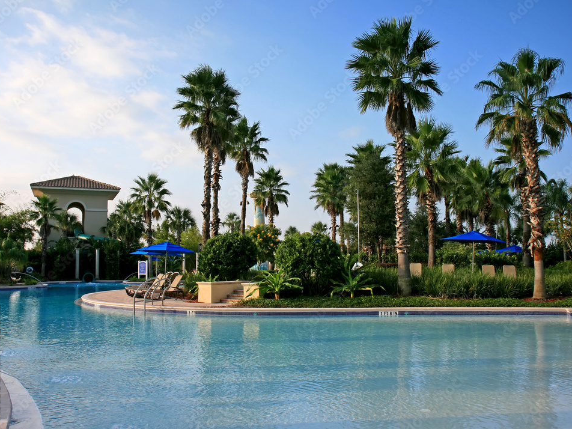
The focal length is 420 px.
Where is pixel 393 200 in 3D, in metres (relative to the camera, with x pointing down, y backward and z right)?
(-0.93, -29.11, 7.42)

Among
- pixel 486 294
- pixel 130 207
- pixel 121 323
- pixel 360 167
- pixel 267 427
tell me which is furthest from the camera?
pixel 130 207

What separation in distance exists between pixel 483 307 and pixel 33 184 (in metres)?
33.9

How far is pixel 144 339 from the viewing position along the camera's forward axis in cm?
893

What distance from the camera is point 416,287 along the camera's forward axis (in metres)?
14.8

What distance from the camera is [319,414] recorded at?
4.56 metres

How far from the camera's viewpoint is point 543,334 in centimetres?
942

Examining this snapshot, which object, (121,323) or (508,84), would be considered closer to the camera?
(121,323)

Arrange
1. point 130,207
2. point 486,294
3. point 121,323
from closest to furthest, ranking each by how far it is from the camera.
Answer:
1. point 121,323
2. point 486,294
3. point 130,207

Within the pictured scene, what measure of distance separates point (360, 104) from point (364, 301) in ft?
23.4

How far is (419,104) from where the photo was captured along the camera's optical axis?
15.1 meters

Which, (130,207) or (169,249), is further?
(130,207)

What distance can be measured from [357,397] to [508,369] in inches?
108

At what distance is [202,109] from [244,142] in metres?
9.28

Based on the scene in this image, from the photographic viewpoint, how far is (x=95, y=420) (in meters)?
4.37

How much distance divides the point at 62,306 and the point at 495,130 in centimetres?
1705

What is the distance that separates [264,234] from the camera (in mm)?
23756

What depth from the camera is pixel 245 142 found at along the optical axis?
2991cm

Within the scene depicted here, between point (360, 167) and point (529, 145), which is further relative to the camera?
point (360, 167)

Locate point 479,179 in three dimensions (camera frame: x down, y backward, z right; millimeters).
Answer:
(-2324, -28002, 12800)

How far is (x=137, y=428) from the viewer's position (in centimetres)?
416

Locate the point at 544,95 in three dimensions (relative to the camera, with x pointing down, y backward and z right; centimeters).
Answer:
(-405, -1440, 878)

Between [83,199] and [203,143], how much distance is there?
20.1 meters
